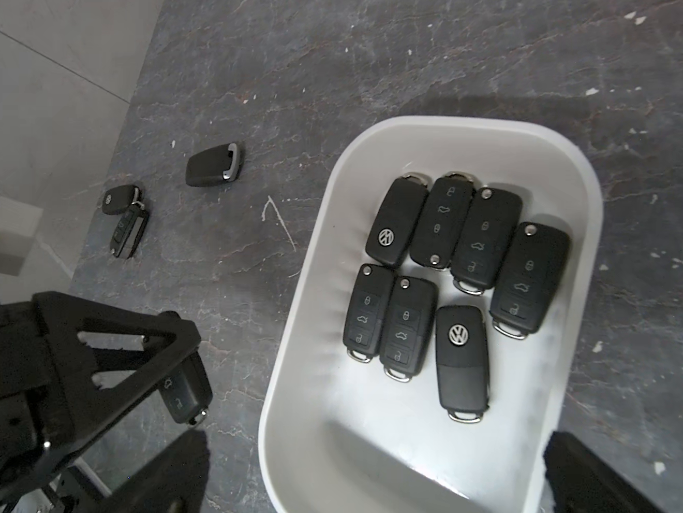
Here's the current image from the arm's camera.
Using column numbers that increase to the right, is the column of the silver-trimmed car key at (536, 258) the bigger number compared with the white scratch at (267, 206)?
Answer:
yes
When passing the white scratch over to the silver-trimmed car key at (536, 258), does the object travel leftward in the photo?
Answer:
no
